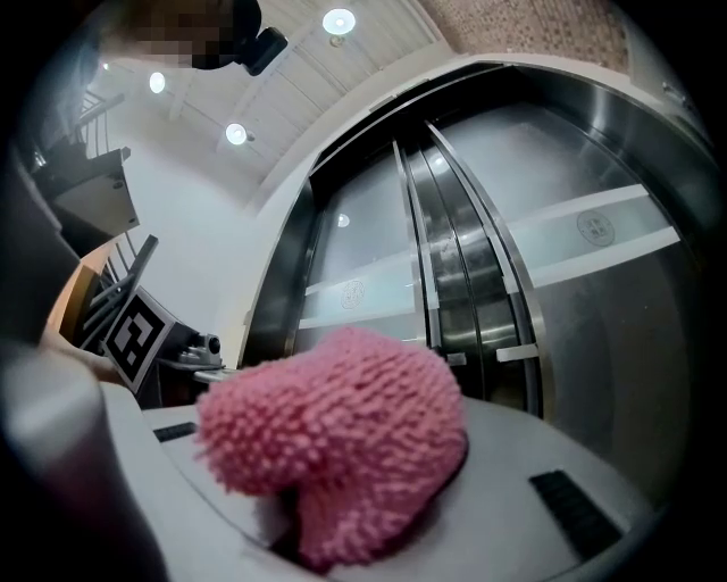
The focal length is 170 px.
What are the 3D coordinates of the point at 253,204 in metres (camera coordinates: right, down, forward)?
(-2.931, -2.291, 3.861)

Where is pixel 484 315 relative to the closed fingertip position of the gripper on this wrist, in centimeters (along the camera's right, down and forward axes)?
(30.9, 1.2, 26.4)

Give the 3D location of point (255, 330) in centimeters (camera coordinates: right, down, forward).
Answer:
(-53.9, 20.5, 75.9)

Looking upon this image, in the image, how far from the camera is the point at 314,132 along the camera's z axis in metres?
2.933

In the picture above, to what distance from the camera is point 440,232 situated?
1.788 feet

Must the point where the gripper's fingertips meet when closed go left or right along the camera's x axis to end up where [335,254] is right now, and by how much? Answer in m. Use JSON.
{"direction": "left", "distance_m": 0.143}

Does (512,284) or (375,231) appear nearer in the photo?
(512,284)

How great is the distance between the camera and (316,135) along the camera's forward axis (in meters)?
2.917

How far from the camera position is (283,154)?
347.1 centimetres

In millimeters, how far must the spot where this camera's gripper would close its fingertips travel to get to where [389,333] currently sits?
456

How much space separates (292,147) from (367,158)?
11.807 ft

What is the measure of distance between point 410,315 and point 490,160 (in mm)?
747

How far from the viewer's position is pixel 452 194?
0.566 metres

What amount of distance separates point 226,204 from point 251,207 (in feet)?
2.173

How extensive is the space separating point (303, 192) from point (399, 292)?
1227 millimetres

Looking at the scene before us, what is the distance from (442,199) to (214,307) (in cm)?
393.0

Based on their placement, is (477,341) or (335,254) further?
(335,254)

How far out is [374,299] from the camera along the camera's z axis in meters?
0.635

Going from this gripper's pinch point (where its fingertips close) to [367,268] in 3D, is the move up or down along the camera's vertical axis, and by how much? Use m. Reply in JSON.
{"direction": "up", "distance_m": 0.140}

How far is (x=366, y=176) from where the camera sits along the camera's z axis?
1092 mm

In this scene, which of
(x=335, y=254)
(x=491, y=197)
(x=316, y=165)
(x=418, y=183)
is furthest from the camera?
(x=316, y=165)

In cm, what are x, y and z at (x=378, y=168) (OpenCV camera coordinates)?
(11.0, -83.5, 103.9)

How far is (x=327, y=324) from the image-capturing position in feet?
2.412

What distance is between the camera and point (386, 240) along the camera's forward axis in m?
0.714

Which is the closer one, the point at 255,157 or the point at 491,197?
the point at 491,197

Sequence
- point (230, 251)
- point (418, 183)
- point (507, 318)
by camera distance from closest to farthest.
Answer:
point (507, 318) < point (418, 183) < point (230, 251)

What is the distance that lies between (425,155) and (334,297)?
908 millimetres
